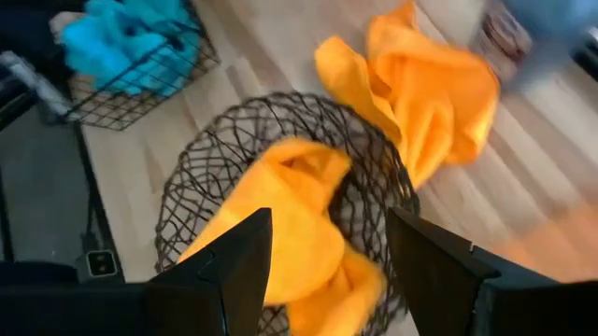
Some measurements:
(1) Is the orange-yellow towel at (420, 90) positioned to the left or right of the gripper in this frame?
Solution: Should be right.
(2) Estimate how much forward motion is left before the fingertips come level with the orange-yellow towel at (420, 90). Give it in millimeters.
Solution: About 319 mm, forward only.
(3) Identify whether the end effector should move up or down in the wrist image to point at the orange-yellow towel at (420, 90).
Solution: Up from the camera's view.
